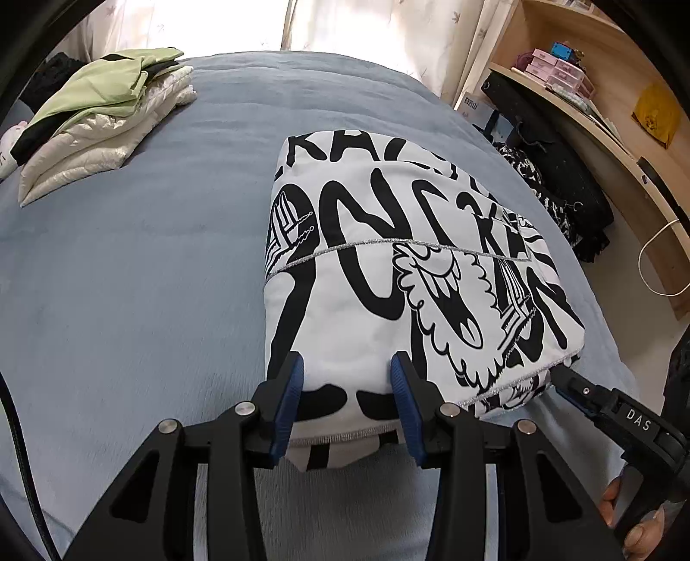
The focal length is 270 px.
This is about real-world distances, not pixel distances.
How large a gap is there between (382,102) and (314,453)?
633 mm

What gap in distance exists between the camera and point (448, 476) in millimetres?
50

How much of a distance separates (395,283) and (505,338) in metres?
0.101

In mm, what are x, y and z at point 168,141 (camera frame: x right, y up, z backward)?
(-251, 215, -270)

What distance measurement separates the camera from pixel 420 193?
21.3 cm

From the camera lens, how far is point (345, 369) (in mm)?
125

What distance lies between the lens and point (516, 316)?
0.617 ft

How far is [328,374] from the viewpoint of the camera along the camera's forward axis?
123 mm

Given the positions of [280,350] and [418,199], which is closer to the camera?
[280,350]

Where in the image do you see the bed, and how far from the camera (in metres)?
(130, 268), 0.178 metres

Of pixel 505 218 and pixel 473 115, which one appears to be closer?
pixel 505 218

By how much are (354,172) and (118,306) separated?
0.230 meters

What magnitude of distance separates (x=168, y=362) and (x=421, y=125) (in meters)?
0.578

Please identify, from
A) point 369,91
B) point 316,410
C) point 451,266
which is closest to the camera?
point 316,410

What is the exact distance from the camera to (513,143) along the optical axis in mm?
750

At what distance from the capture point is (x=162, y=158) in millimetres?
253

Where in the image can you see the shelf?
[604,86]

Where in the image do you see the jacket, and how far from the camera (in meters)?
[388, 259], 0.163 meters

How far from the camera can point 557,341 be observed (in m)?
0.185

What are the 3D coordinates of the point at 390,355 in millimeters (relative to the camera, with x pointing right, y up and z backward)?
(23, -32, -132)
